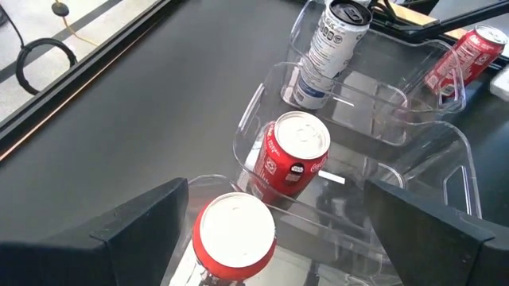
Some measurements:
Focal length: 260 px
Can the hand, opened 32 mm, get around the red coca-cola can at (296, 144)? Format: JSON -> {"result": false}
What distance separates the red coca-cola can at (296, 144) from the camera, in mm? Format: JSON -> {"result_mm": 236}
How long is the red coca-cola can at (296, 144) at its longest point, in mm? Format: JSON -> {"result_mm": 84}
